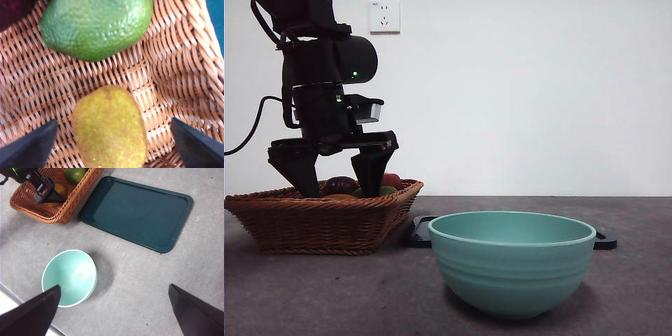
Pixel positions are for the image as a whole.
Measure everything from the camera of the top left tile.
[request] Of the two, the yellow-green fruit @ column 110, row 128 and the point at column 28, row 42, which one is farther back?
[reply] the point at column 28, row 42
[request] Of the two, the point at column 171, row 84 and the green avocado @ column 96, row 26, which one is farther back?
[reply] the point at column 171, row 84
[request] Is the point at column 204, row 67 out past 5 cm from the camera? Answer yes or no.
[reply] yes
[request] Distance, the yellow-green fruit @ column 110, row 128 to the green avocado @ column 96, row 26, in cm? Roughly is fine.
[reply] 7 cm
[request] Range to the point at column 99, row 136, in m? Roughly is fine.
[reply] 0.11 m
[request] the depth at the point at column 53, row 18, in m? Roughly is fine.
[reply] 0.10 m
